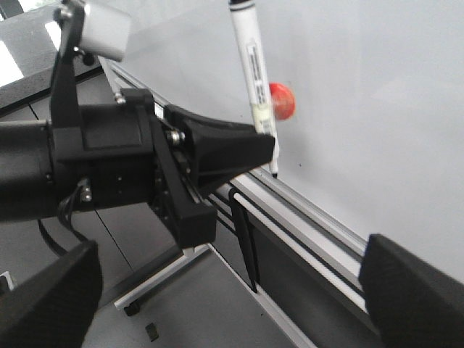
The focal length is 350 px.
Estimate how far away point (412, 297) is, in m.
0.09
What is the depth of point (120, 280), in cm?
124.6
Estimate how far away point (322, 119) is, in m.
0.28
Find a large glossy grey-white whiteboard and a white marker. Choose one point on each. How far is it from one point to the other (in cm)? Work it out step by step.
Large glossy grey-white whiteboard: at (373, 139), depth ≈ 24.8 cm
White marker: at (247, 34), depth ≈ 22.0 cm
Gap across the image ≈ 10.8 cm
Depth gap = 24.8 - 22.0 = 2.8 cm
Distance = √(gap across the image² + depth gap²) = √(10.8² + 2.8²) = 11.2 cm
